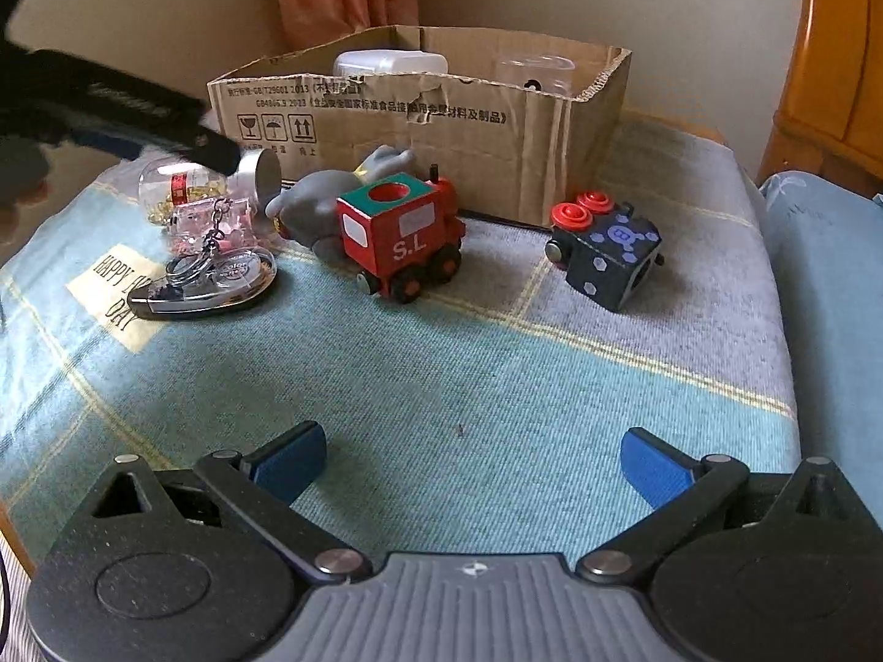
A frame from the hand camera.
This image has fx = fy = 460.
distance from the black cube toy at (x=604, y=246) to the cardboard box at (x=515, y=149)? It comes to 66 mm.
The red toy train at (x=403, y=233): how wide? 51 mm wide.
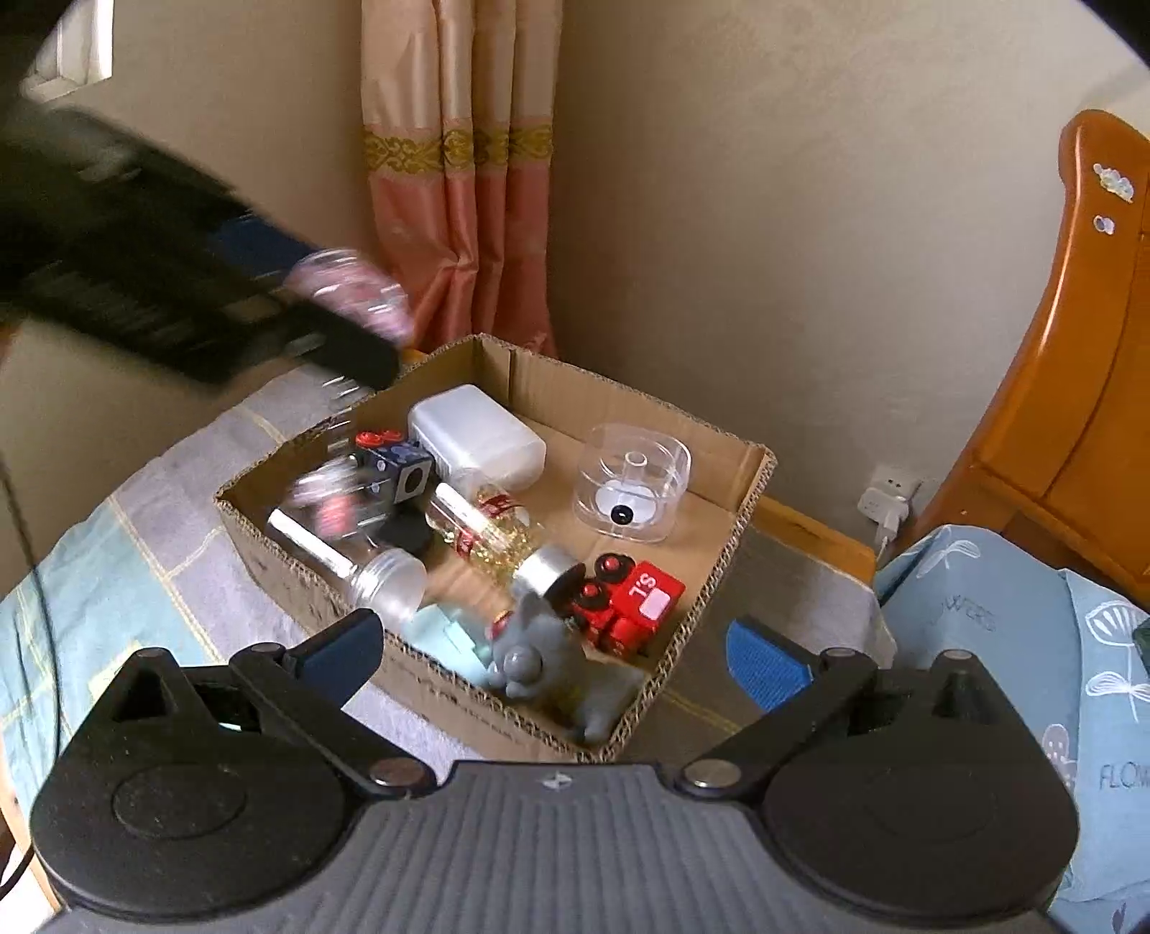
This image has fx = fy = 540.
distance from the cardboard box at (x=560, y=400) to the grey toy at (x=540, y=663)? It comes to 239 mm.
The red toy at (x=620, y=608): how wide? 45 mm wide.
